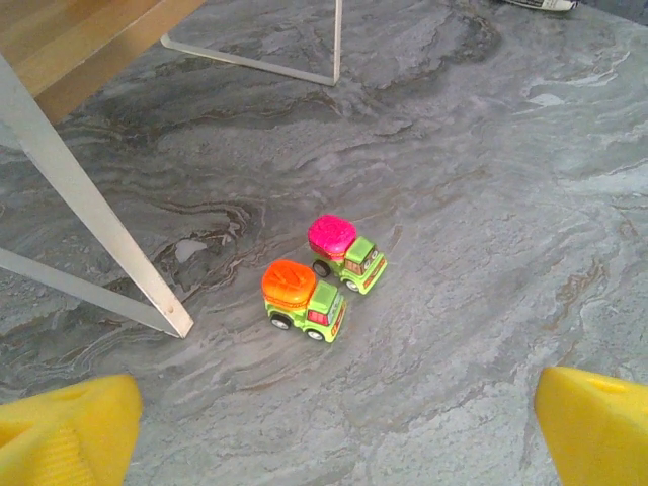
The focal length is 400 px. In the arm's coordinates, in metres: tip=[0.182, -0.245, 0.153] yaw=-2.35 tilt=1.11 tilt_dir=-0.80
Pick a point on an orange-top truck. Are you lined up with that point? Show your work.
Orange-top truck: at (304, 299)
Where the gripper would land if it went straight down: (325, 477)
Gap right in the picture ≈ -0.014 m
Gap up in the picture ≈ 0.084 m
Picture right, in the arm's axes = (cos(yaw), sin(yaw)) = (cos(-2.35), sin(-2.35)) = (-0.703, -0.711)
Picture up, in the arm's axes = (-sin(yaw), cos(yaw)) = (0.711, -0.703)
Move = gap right × picture right + gap up × picture up = -0.014 × (-0.703, -0.711) + 0.084 × (0.711, -0.703) = (0.070, -0.049) m
New position = tip + move = (0.182, -0.245) + (0.070, -0.049) = (0.252, -0.294) m
Distance to move = √(0.070² + (-0.049)²) = 0.085 m
Lined up (within 0.02 m)? 0.085 ≥ 0.02, so no
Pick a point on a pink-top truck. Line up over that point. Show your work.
Pink-top truck: at (346, 254)
Where the gripper would land if it went straight down: (325, 477)
Gap right in the picture ≈ 0.011 m
Gap up in the picture ≈ 0.117 m
Picture right, in the arm's axes = (cos(yaw), sin(yaw)) = (cos(-2.35), sin(-2.35)) = (-0.703, -0.711)
Picture up, in the arm's axes = (-sin(yaw), cos(yaw)) = (0.711, -0.703)
Move = gap right × picture right + gap up × picture up = 0.011 × (-0.703, -0.711) + 0.117 × (0.711, -0.703) = (0.075, -0.090) m
New position = tip + move = (0.182, -0.245) + (0.075, -0.090) = (0.257, -0.335) m
Distance to move = √(0.075² + (-0.090)²) = 0.117 m
Lined up before moving (within 0.02 m)? 0.117 ≥ 0.02, so no
